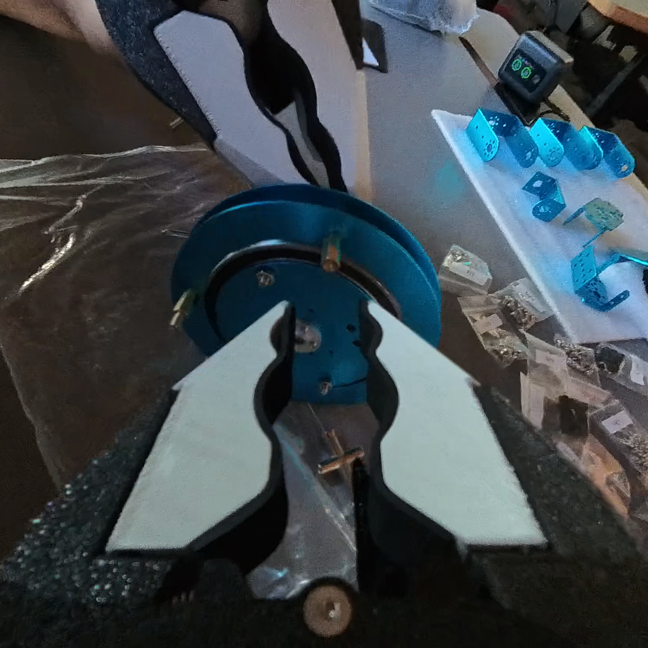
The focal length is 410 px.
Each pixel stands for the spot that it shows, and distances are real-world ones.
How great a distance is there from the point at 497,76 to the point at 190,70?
0.621m

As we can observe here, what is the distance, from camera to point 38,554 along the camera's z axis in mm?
60

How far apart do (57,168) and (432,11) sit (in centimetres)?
57.7

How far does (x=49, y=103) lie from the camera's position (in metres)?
0.307

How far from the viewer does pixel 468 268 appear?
1.083 ft

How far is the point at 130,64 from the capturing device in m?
0.151

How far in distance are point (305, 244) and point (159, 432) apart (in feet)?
0.295

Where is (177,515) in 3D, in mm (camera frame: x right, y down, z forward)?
(-24, 31, 66)

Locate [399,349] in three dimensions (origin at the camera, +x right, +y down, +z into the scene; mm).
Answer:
(20, 7, 107)

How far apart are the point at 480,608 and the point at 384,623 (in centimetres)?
1.2

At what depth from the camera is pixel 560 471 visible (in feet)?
0.235

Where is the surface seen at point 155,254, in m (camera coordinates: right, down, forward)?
(-0.104, -0.041, 0.260)

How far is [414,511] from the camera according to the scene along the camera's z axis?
0.215 feet

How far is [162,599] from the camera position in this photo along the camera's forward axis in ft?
0.181

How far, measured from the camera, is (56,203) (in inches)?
10.19

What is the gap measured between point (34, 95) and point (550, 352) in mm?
417

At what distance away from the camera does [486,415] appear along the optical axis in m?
0.084

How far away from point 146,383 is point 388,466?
6.78 inches
